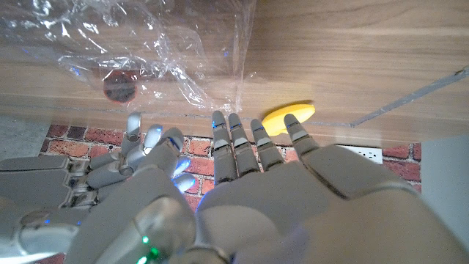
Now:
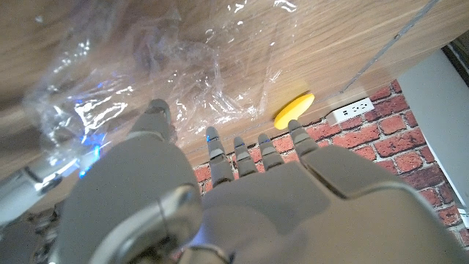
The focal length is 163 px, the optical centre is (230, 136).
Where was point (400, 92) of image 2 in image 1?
[418, 160]
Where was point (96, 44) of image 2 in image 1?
out of view
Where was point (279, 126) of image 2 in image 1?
[265, 130]
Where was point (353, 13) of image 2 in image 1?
out of view
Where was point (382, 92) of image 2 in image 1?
[399, 152]
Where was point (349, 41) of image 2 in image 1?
[390, 40]
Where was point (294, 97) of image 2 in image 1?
[292, 102]
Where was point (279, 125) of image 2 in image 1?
[265, 128]
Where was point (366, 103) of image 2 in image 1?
[375, 153]
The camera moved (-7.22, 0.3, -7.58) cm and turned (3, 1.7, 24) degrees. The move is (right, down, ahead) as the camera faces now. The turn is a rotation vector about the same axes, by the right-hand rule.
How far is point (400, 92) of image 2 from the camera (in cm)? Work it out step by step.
Match in image 1: (418, 160)
Lens distortion: small
Without the rotation = (418, 160) rotated by (-3, -1.7, -24) degrees = (402, 93)
Parallax in x = 402 - 400 = 2 px, too small to triangulate
Depth ≈ 67.7 cm
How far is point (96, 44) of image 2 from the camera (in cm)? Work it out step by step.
Match in image 1: out of view, so can't triangulate
Depth ≈ 11.0 cm
